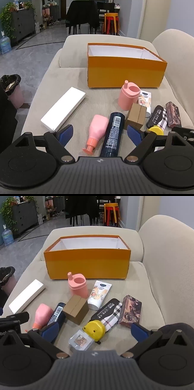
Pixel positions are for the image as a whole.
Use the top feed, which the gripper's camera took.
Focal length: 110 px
Query: Does the pink cup @ (x=127, y=97) measure less than 13 cm from side to side?
Result: Yes.
Query: Which one's nearer, the pink bottle @ (x=98, y=130) or the pink cup @ (x=127, y=97)?
Result: The pink bottle.
Query: Give the 3D distance separating the brown carton @ (x=136, y=115) and the pink bottle @ (x=98, y=130). Round it.
Result: 10 cm.
Query: From end to end, how long is the pink cup @ (x=127, y=97)? Round it.
Result: 9 cm.
Query: The long white box @ (x=63, y=108) or the open orange box @ (x=125, y=71), farther from camera?
Result: The open orange box.
